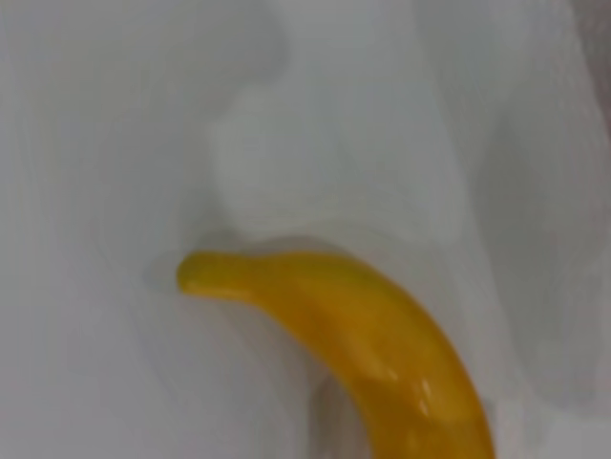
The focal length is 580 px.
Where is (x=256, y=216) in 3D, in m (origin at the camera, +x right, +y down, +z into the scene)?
(-0.016, -0.006, 0.217)

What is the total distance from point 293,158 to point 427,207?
5.5 centimetres

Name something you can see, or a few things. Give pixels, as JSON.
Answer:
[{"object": "banana", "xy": [383, 335]}]

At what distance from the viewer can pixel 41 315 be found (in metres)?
0.21

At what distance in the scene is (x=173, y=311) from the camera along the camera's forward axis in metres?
0.22

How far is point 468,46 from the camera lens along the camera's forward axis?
0.724ft

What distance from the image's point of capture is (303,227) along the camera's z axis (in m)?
0.22

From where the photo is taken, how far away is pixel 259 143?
215 mm

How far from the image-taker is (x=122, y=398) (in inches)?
8.68

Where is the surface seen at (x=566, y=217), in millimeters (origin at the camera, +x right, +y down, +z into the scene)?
(105, -6, 231)

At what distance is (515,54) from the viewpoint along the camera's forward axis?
0.22m

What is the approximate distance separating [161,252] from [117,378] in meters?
0.05

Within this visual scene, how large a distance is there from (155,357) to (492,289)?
13.2cm

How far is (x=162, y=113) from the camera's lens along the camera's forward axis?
0.695ft
